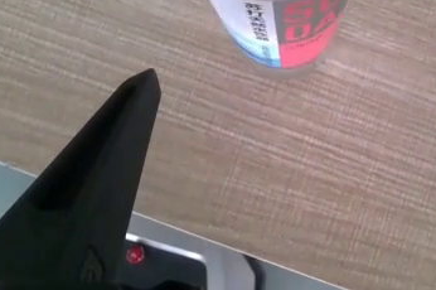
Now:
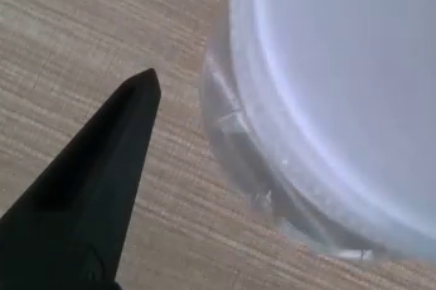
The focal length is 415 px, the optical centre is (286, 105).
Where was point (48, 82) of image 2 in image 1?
[66, 12]
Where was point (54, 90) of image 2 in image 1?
[72, 18]
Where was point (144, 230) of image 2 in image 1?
[155, 127]
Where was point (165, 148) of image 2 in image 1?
[168, 58]
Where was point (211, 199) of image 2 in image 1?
[209, 98]
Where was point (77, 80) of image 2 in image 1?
[90, 8]
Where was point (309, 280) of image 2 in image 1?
[297, 160]
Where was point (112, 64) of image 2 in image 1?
out of view
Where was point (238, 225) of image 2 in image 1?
[234, 118]
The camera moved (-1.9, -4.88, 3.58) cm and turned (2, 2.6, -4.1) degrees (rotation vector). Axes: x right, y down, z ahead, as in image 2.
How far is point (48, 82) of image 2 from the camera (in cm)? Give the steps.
Match in image 1: (66, 12)
Lens distortion: small
Without the rotation = (66, 12) rotated by (-2, -2.6, 4.1) degrees = (50, 9)
Shift in y = 9 − 82 = -73 px
Pixels from centre = 9 − 105 = -96 px
Depth = (focal length × move down − pixels from centre × move ahead) / shift = (415 × (-4.88) − (-96) × 3.58) / (-73) = (-2025.2 − (-343.68)) / (-73) = -1681.52 / (-73) = 23.0 cm
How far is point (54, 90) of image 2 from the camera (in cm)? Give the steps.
Match in image 1: (72, 18)
Lens distortion: small
Without the rotation = (72, 18) rotated by (-2, -2.6, 4.1) degrees = (56, 15)
Shift in y = 15 − 90 = -75 px
Pixels from centre = 15 − 105 = -90 px
Depth = (focal length × move down − pixels from centre × move ahead) / shift = (415 × (-4.88) − (-90) × 3.58) / (-75) = (-2025.2 − (-322.2)) / (-75) = -1703 / (-75) = 22.7 cm
